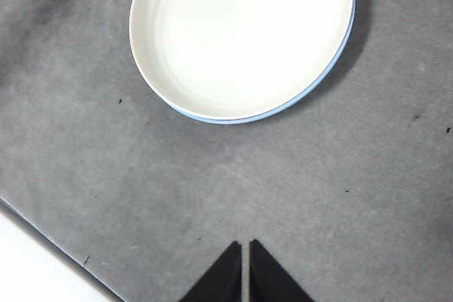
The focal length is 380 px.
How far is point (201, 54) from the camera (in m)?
0.37
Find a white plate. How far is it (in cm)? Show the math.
Pixel: (242, 32)
Edges: (129, 40), (346, 40)
Size in pixels = 346 - 129 = 217 px
True size ~ 19.8 cm
Distance = focal length * true size / size in pixels = 380 * 19.8 / 217 = 34.7 cm
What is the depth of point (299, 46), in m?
0.34
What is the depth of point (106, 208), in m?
0.37
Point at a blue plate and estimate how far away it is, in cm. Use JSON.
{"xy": [326, 72], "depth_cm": 30.4}
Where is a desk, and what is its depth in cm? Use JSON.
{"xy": [407, 212], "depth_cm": 28.5}
